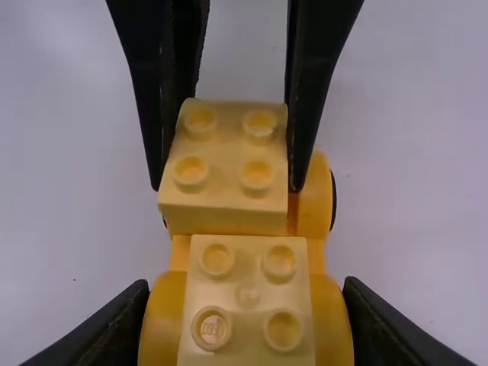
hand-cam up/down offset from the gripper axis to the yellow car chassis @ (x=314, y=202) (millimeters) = 25 up
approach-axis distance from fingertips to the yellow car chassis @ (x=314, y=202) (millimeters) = 16
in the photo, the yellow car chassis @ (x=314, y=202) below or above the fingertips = above
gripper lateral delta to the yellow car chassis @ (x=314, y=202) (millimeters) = 22 to the right
